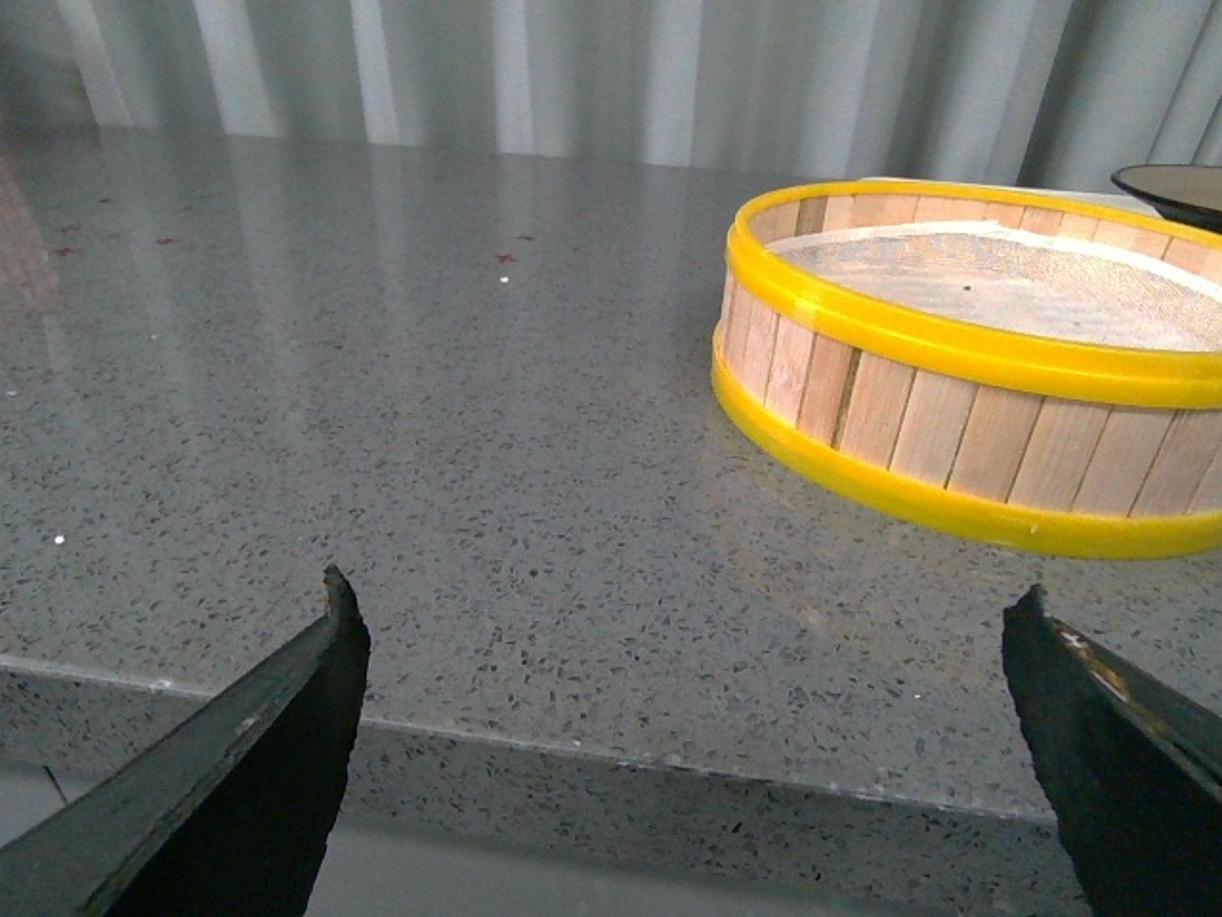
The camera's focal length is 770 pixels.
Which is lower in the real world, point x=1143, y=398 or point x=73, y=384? Point x=73, y=384
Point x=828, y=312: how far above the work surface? 6.0 cm
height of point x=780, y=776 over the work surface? 0.0 cm
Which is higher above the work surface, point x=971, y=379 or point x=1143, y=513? Point x=971, y=379
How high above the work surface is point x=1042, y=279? 3.1 cm
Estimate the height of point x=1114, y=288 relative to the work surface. 3.4 cm
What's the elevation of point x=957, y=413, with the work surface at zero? 4.1 cm
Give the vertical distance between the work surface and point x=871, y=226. 4.6 cm
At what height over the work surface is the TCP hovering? 6.9 cm
